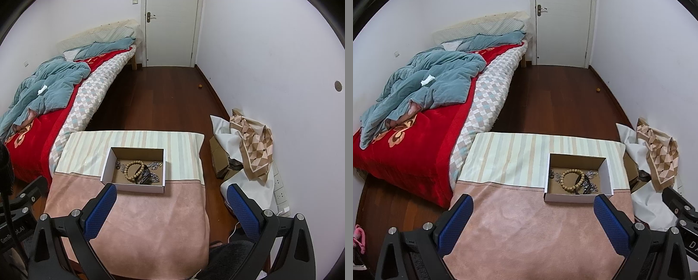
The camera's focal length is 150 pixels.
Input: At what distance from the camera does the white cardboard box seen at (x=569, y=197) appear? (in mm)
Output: 334 mm.
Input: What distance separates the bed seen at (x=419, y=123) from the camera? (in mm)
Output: 562 mm.
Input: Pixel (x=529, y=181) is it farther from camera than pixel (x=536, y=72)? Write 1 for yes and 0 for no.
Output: 0
